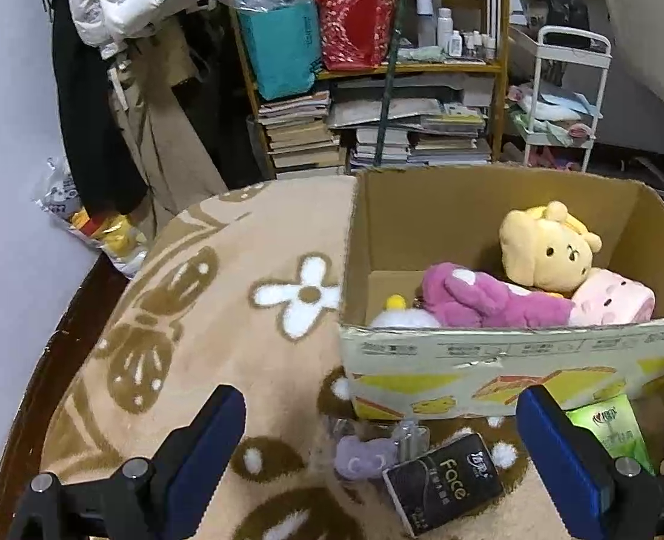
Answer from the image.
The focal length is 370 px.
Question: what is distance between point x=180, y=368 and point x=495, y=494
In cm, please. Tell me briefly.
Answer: Approximately 27.1 cm.

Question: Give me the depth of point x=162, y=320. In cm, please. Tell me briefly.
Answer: Estimated at 35.4 cm.

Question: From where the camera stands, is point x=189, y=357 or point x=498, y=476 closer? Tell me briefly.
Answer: Going with point x=498, y=476.

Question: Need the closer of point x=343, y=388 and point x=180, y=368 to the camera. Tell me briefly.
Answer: Should be point x=343, y=388.

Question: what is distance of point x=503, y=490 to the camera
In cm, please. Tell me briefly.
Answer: It's roughly 19.0 cm from the lens.

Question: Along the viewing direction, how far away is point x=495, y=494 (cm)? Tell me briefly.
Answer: Looks like 18.3 cm.

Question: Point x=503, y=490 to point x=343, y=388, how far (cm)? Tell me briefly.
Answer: Estimated: 13.3 cm.

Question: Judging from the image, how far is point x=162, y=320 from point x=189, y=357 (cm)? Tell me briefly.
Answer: I get 6.8 cm.

